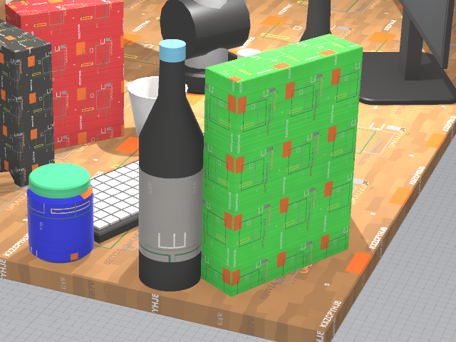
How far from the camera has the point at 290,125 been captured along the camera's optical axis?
158.5 cm

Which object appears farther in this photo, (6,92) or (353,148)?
(6,92)

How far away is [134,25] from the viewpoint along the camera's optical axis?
249.6 centimetres

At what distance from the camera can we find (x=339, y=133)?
64.87 inches

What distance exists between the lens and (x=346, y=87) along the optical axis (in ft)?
5.34

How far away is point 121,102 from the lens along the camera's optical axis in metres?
2.02

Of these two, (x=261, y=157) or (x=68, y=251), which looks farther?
(x=68, y=251)

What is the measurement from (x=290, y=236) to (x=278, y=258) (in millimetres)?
31

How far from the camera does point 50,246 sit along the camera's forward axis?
65.69 inches

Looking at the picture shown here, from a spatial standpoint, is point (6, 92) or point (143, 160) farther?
point (6, 92)

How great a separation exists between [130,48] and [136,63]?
0.244ft

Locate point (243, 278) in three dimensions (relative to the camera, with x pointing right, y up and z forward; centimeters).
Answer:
(1.8, -12.9, 162.4)

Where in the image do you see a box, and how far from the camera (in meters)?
(278,160), 1.593 meters

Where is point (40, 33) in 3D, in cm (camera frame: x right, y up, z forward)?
(-26.3, 19.2, 190.6)

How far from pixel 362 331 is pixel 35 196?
5.236 feet

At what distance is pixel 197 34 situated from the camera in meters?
2.15

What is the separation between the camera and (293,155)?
1.61 meters

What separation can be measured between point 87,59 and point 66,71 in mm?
35
